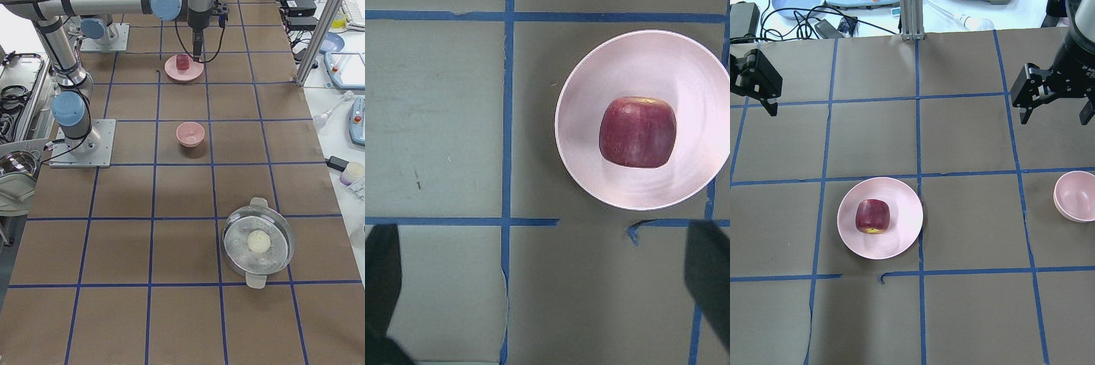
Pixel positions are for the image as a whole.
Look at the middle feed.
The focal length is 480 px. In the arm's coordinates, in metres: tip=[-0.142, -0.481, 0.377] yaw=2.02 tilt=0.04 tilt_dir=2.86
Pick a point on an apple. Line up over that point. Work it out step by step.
Apple: pixel (637, 131)
Spot straight below the gripper: (517, 94)
Offset right in the picture ≈ 0.114 m
Offset up in the picture ≈ -0.028 m
Picture right, in the arm's axes = (cos(yaw), sin(yaw)) = (cos(2.02), sin(2.02)) = (-0.434, 0.901)
Picture up, in the arm's axes = (-sin(yaw), cos(yaw)) = (-0.901, -0.434)
Move = offset right · picture right + offset up · picture up = 0.114 · (-0.434, 0.901) + (-0.028) · (-0.901, -0.434) = (-0.024, 0.115) m
Target = tip + move = (-0.142, -0.481) + (-0.024, 0.115) = (-0.166, -0.366) m
Length of the move = √((-0.024)² + 0.115²) = 0.117 m
Lined up to begin with (within 0.02 m)? 0.117 ≥ 0.02, so no
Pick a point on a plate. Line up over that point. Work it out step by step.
Plate: pixel (687, 75)
Spot straight below the gripper: (517, 94)
Offset right in the picture ≈ 0.181 m
Offset up in the picture ≈ 0.019 m
Picture right, in the arm's axes = (cos(yaw), sin(yaw)) = (cos(2.02), sin(2.02)) = (-0.434, 0.901)
Picture up, in the arm's axes = (-sin(yaw), cos(yaw)) = (-0.901, -0.434)
Move = offset right · picture right + offset up · picture up = 0.181 · (-0.434, 0.901) + 0.019 · (-0.901, -0.434) = (-0.096, 0.155) m
Target = tip + move = (-0.142, -0.481) + (-0.096, 0.155) = (-0.238, -0.326) m
Length of the move = √((-0.096)² + 0.155²) = 0.182 m
Lined up to begin with (within 0.02 m)? 0.182 ≥ 0.02, so no
